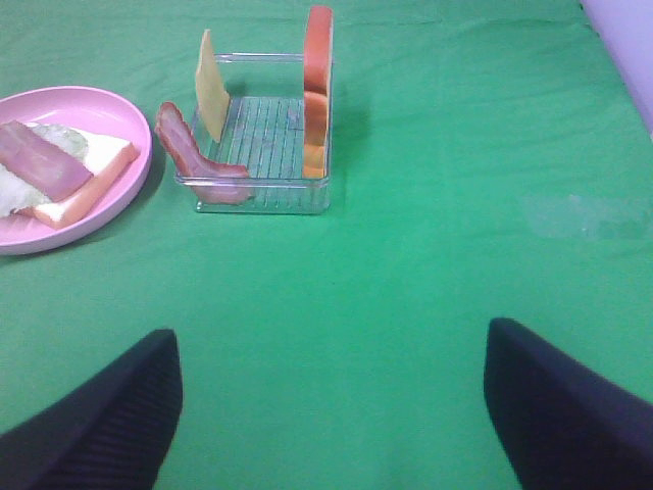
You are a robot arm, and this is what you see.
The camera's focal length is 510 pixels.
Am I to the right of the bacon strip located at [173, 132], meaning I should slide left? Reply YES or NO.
YES.
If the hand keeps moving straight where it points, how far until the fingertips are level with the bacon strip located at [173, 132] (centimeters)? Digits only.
33.4
